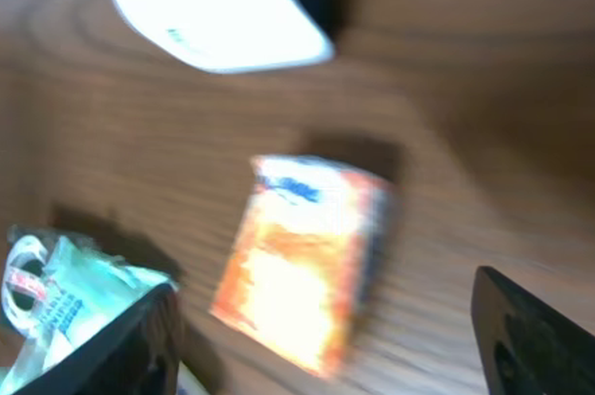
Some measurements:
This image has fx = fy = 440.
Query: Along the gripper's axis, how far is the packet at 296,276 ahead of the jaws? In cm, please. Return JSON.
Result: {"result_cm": 5.3}
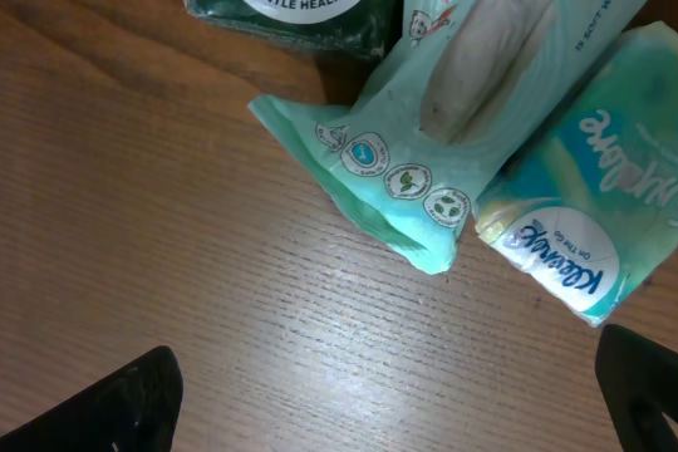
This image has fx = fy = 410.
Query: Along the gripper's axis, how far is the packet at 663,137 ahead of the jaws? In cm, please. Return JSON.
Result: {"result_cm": 3.6}
